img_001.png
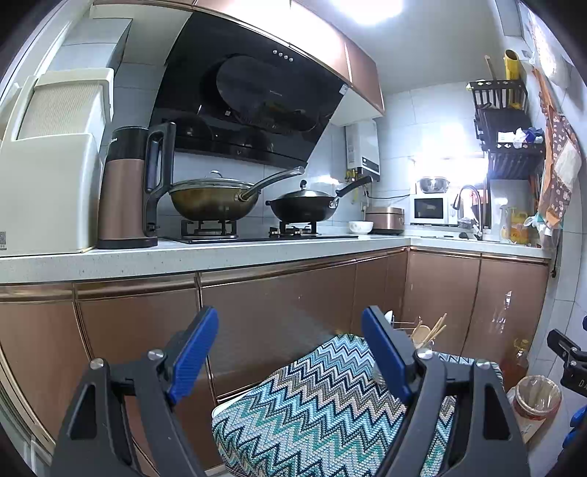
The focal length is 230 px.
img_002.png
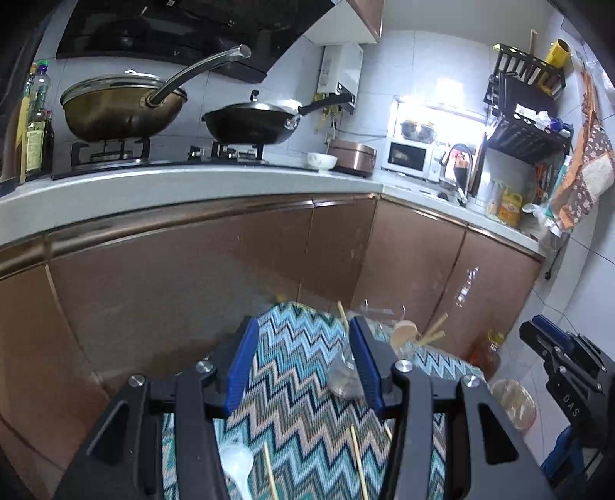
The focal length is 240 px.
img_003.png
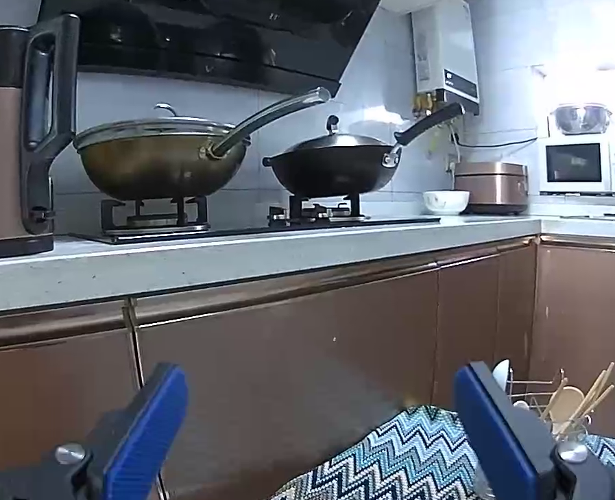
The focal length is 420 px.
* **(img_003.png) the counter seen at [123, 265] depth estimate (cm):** 39.1
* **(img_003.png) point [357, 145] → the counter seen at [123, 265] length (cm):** 60.5
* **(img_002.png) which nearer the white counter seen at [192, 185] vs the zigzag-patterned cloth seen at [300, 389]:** white counter
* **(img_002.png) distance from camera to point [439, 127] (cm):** 129.7
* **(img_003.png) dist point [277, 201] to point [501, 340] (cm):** 74.2
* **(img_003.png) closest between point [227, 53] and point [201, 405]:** point [201, 405]
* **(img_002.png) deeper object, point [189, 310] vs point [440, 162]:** point [440, 162]
